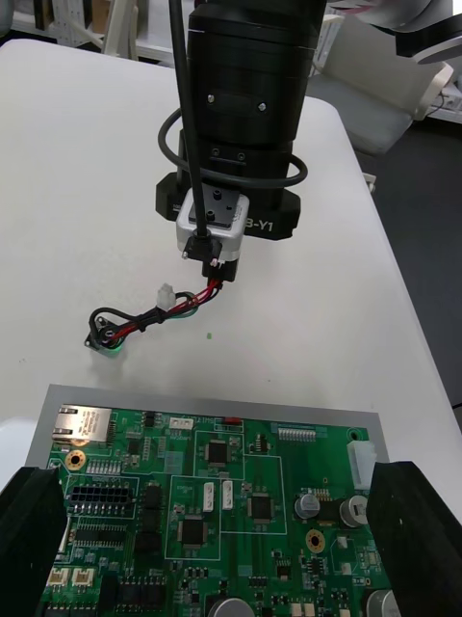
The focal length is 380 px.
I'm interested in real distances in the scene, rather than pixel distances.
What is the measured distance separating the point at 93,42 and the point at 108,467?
2687 mm

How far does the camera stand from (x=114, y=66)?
2.545 feet

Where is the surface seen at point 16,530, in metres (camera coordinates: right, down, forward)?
(-0.045, 0.048, 0.080)

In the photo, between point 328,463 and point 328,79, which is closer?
point 328,463

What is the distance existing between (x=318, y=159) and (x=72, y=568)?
712 mm

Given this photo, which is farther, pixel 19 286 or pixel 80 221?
pixel 80 221

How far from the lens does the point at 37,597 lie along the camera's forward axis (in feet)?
0.293

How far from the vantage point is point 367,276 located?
53.5cm

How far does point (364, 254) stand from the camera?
56.2 cm

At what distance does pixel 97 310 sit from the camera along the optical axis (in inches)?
16.44

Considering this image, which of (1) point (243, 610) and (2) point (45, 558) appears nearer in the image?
(2) point (45, 558)

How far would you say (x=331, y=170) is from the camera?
0.693m

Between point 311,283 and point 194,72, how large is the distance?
1.042ft

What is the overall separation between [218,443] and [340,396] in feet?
0.832

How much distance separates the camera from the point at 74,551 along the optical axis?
15.8 centimetres

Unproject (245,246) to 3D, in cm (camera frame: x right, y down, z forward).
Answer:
(2.5, -8.5, 53.1)

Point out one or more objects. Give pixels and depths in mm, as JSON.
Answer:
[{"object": "round socket", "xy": [98, 340], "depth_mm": 389}]

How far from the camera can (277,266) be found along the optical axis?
51.8 cm
